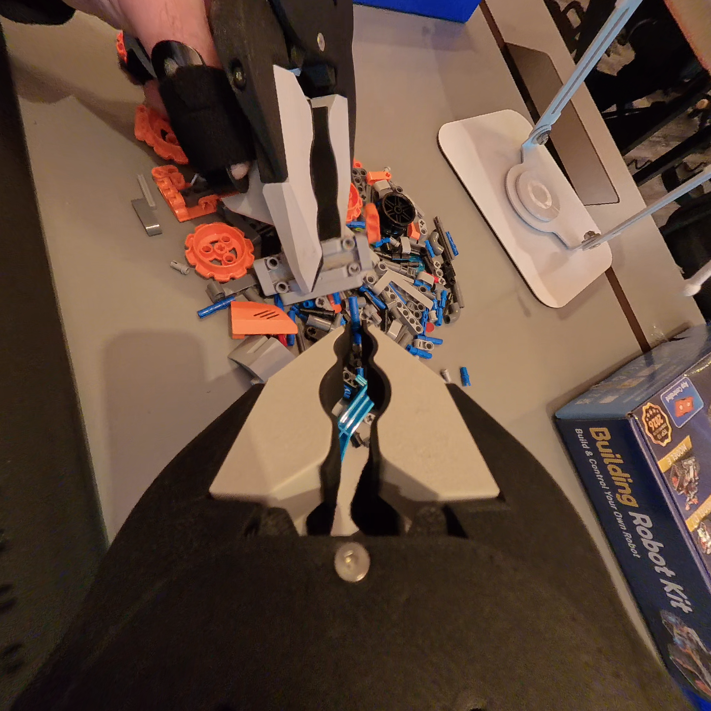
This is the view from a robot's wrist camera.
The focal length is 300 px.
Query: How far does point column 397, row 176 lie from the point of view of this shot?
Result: approximately 275 millimetres
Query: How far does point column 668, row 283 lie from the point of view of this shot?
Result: approximately 405 millimetres
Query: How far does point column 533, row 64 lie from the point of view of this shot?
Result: approximately 422 millimetres
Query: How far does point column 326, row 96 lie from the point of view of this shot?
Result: approximately 160 millimetres
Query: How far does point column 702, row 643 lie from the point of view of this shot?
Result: approximately 213 millimetres
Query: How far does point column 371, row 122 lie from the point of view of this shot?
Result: approximately 280 millimetres
